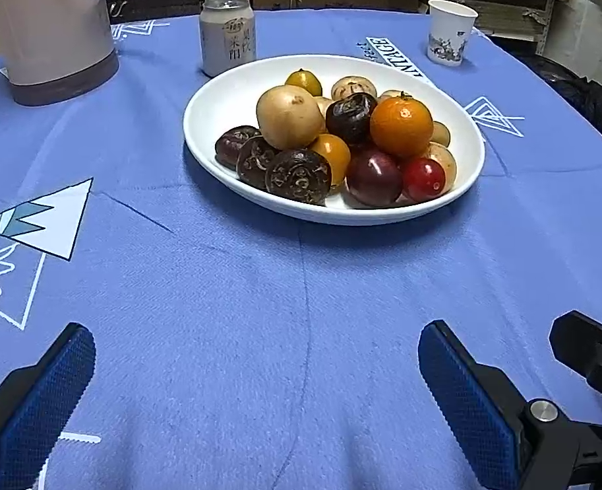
Prompt: How far from the camera would you say the white plate at (230, 92) is?
A) 117.2 centimeters
B) 37.0 centimeters
C) 20.8 centimeters
D) 65.8 centimeters
Response: B) 37.0 centimeters

Prompt: In this picture, how far from the camera is point (223, 10)?
A) 111.8 centimeters
B) 54.6 centimeters
C) 78.1 centimeters
D) 38.2 centimeters
Response: D) 38.2 centimeters

Prompt: Hey, which is nearer the camera, the paper cup at (451, 31) or the red cherry tomato at (422, 179)?
A) the red cherry tomato
B) the paper cup
Response: A) the red cherry tomato

Prompt: From where the camera stands, is the drink can at (228, 36) or point (258, 428) closer?
A) point (258, 428)
B) the drink can at (228, 36)
Response: A) point (258, 428)

Prompt: Compute the depth of point (0, 405) in camera coordinates.
A) 6.5 centimeters
B) 3.4 centimeters
Response: A) 6.5 centimeters

Prompt: distance camera the blue patterned cloth at (230, 290)
A) 24.5 centimeters
B) 111.7 centimeters
C) 11.5 centimeters
D) 52.3 centimeters
Response: A) 24.5 centimeters

